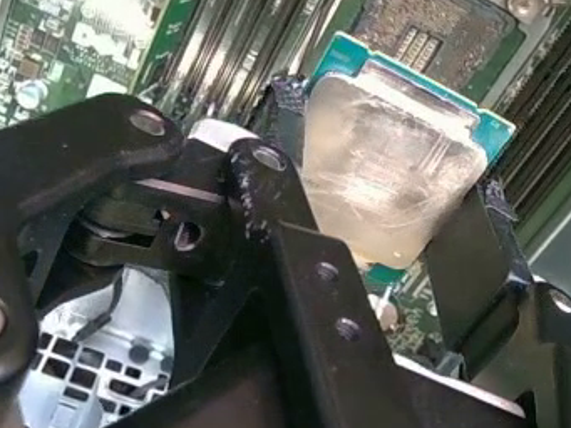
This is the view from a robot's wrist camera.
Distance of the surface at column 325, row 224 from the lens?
15 centimeters, roughly.

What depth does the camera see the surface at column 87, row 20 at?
Maybe 24 centimeters.

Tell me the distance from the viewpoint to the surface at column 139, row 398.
About 33 centimeters.

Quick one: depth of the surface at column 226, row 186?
Close to 11 centimeters.

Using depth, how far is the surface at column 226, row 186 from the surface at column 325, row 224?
It comes to 5 centimeters.

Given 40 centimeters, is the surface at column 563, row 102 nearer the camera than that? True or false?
true

